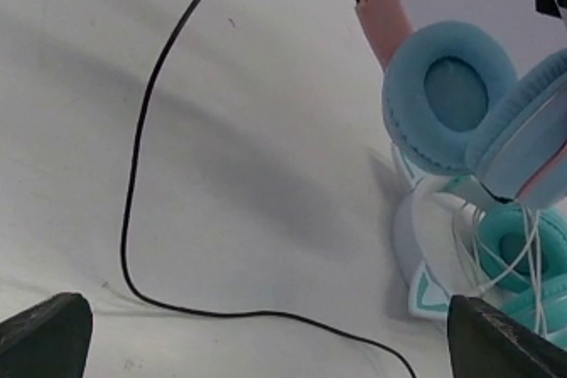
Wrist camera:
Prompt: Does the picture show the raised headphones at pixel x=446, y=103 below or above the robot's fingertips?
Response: above

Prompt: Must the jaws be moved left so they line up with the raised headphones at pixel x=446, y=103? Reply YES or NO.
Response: NO

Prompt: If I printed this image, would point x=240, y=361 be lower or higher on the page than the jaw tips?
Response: lower

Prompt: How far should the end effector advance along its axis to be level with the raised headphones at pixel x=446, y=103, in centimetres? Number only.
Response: 21.7

